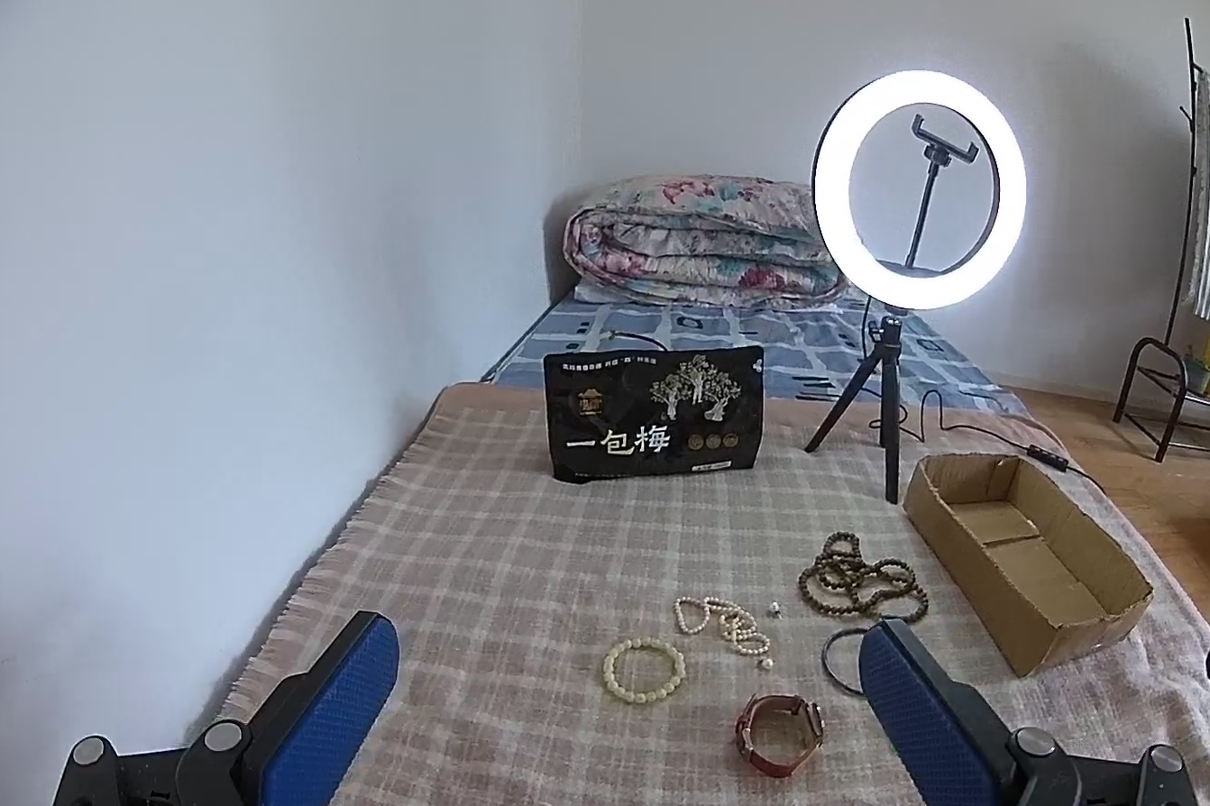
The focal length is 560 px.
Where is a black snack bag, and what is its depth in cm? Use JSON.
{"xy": [629, 411], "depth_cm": 58.8}
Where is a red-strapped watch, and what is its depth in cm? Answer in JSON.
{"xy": [790, 704], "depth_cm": 34.4}
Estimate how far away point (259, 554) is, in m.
0.409
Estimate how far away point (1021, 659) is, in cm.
34.1
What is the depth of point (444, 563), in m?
0.483
